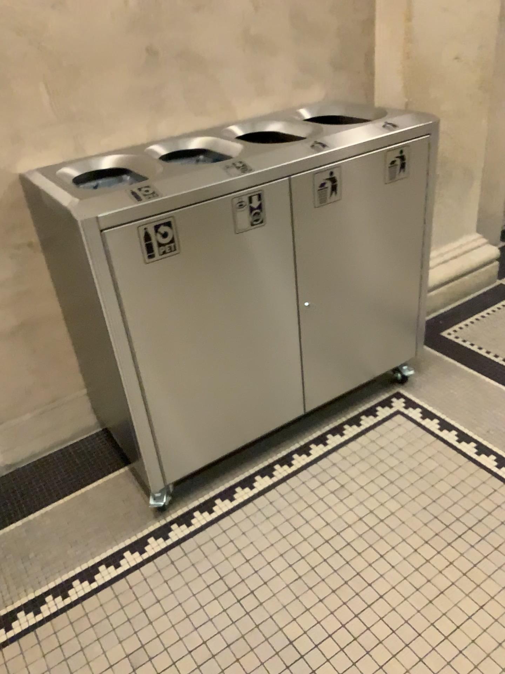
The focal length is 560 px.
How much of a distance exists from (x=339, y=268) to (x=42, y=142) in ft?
3.28

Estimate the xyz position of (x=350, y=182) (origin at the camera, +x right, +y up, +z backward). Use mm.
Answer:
(292, 465, -1710)

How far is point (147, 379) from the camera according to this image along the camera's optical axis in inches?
61.7

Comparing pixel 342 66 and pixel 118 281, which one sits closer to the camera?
pixel 118 281

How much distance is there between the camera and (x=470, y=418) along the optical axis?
2059mm

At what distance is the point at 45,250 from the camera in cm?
184

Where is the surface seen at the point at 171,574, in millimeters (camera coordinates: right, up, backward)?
(-239, -691, -1633)

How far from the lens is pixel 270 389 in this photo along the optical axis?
1.85 meters

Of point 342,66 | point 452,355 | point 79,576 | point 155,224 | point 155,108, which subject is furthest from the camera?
point 452,355

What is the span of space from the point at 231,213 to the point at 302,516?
0.95 meters

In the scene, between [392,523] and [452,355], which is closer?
[392,523]

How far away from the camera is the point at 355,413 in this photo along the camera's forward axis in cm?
216

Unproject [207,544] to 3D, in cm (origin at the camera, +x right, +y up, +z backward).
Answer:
(-14, -64, -171)

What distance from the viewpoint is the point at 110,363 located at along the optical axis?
6.95ft

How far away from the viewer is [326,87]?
2.21 meters

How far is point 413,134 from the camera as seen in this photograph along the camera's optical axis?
188 centimetres

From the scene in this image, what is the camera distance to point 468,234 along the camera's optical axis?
2740 millimetres

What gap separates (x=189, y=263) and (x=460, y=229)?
1733 mm

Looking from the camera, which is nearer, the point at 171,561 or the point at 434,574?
the point at 434,574

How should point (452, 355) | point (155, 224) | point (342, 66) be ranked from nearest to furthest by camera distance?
1. point (155, 224)
2. point (342, 66)
3. point (452, 355)

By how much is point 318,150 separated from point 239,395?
2.62ft

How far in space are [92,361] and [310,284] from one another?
34.8 inches

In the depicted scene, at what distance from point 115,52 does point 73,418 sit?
129cm
